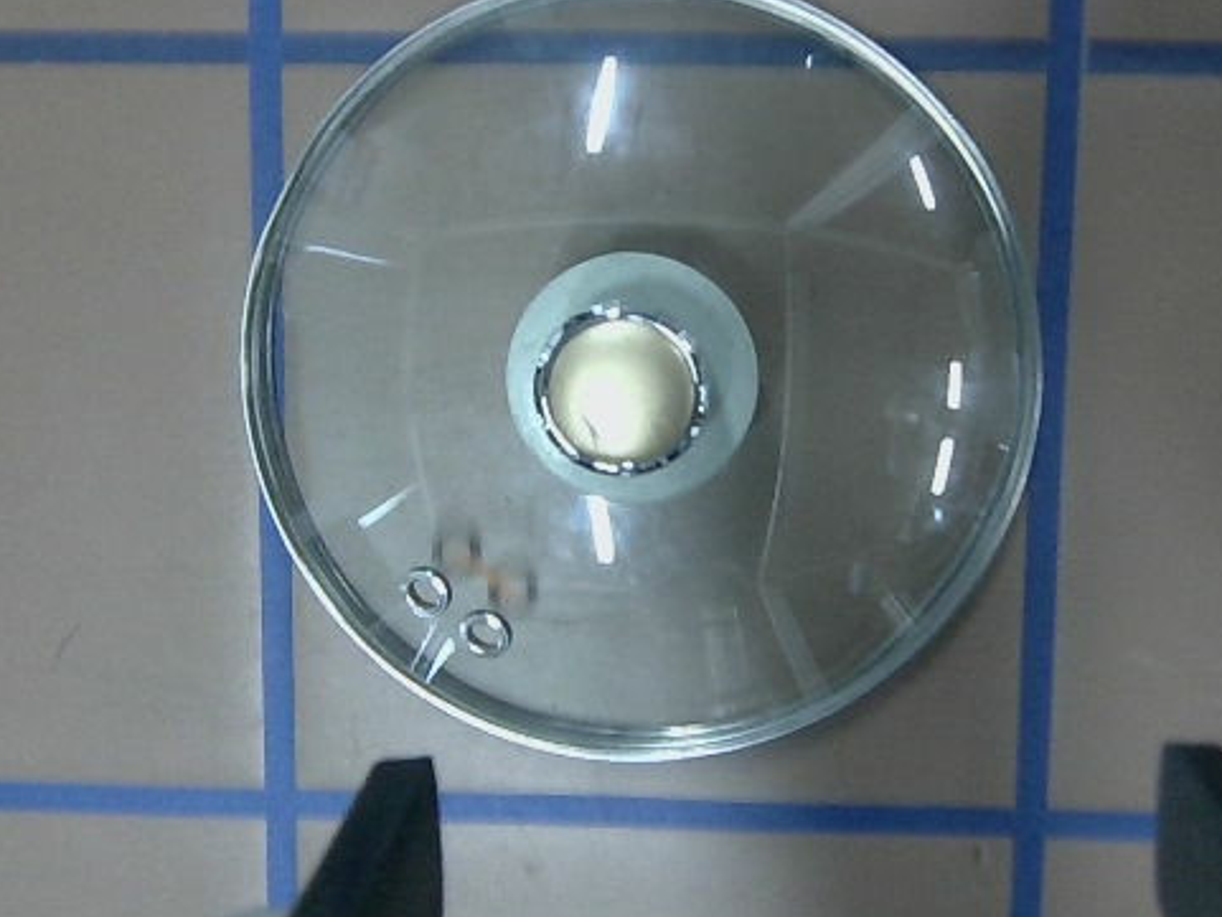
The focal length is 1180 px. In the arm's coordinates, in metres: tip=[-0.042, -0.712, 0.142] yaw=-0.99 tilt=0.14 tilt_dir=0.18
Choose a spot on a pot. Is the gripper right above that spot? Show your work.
Pot: at (387, 199)
Where the gripper would land: (710, 563)
Gap right in the image ≈ -0.093 m
Gap up in the image ≈ 0.109 m
Image right, in the arm's axes = (cos(yaw), sin(yaw)) = (cos(-0.99), sin(-0.99)) = (0.549, -0.836)
Image up, in the arm's axes = (-sin(yaw), cos(yaw)) = (0.836, 0.549)
Move = gap right · image right + gap up · image up = -0.093 · (0.549, -0.836) + 0.109 · (0.836, 0.549) = (0.040, 0.138) m
Goal = tip + move = (-0.042, -0.712) + (0.040, 0.138) = (-0.002, -0.574) m
Distance to move = √(0.040² + 0.138²) = 0.144 m
Lined up (within 0.02 m)? 0.144 ≥ 0.02, so no
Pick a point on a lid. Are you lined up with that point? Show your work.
Lid: at (717, 608)
Where the gripper would land: (710, 563)
Gap right in the image ≈ 0.001 m
Gap up in the image ≈ -0.014 m
Image right, in the arm's axes = (cos(yaw), sin(yaw)) = (cos(-0.99), sin(-0.99)) = (0.549, -0.836)
Image up, in the arm's axes = (-sin(yaw), cos(yaw)) = (0.836, 0.549)
Move = gap right · image right + gap up · image up = 0.001 · (0.549, -0.836) + (-0.014) · (0.836, 0.549) = (-0.011, -0.009) m
Goal = tip + move = (-0.042, -0.712) + (-0.011, -0.009) = (-0.053, -0.721) m
Distance to move = √((-0.011)² + (-0.009)²) = 0.014 m
Lined up (within 0.02 m)? 0.014 < 0.02, so yes
